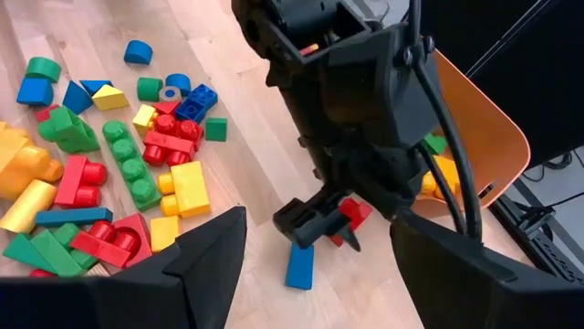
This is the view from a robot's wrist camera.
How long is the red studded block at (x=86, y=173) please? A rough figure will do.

About 6 centimetres.

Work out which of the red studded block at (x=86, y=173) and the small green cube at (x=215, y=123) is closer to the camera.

The red studded block.

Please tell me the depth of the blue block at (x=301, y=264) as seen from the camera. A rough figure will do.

About 37 centimetres.

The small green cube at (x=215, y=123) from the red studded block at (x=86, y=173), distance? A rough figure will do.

About 18 centimetres.

